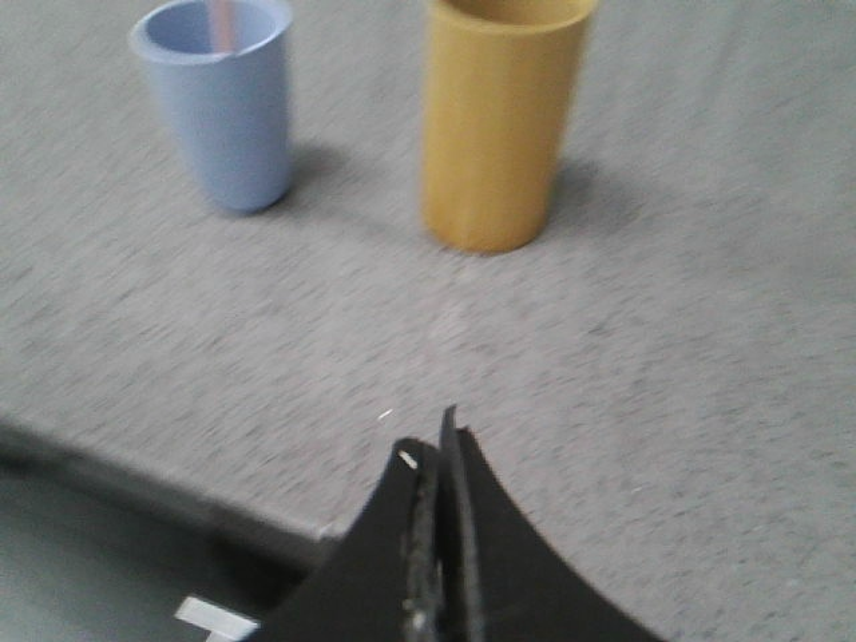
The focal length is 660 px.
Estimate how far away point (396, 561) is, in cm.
7.5
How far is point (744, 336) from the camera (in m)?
0.342
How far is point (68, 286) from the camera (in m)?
0.369
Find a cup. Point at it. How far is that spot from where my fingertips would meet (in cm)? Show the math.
Where the fingertips would meet: pixel (440, 486), depth ~ 11.7 cm
Cup: pixel (221, 100), depth ~ 34.2 cm
Ahead = object depth - fingertip depth = 34.2 - 11.7 = 22.5 cm
Right of the fingertips ~ -10.7 cm
Down from the fingertips ~ -13.7 cm
Distance = sqrt(ahead**2 + right**2 + down**2) = sqrt(22.5**2 + (-10.7)**2 + (-13.7)**2) = 28.4 cm
